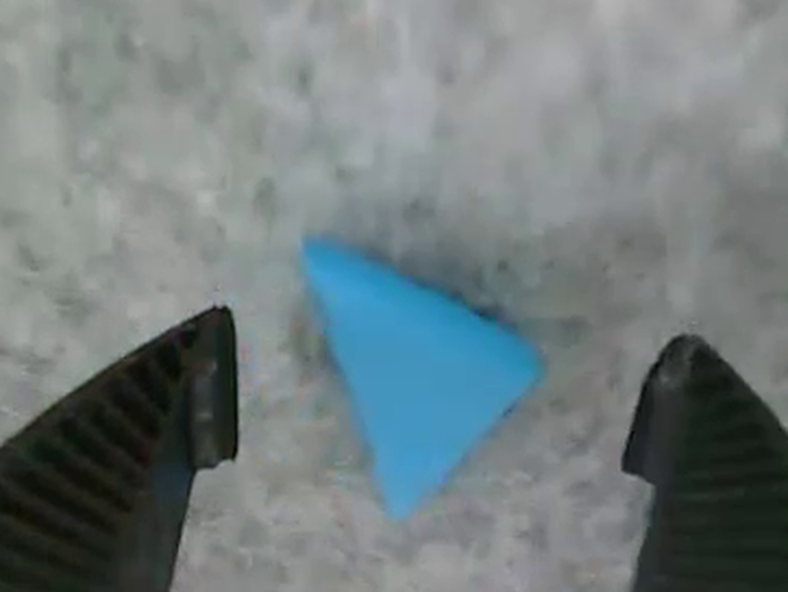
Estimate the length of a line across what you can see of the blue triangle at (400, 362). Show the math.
True span ≈ 2.1 cm
Endpoints: (346, 382), (502, 327)
Span in the image = √((502 - 346)² + (382 - 327)²) = 165 px
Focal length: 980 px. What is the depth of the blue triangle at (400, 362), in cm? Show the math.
Depth = focal length × true span / span in the image = 980 × 2.1 / 165 = 12.5 cm
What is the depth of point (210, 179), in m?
0.124
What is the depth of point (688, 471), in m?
0.096
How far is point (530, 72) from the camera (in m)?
0.114
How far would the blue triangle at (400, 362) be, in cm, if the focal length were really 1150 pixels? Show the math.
Depth = focal length × true span / span in the image = 1150 × 2.1 / 165 = 14.6 cm
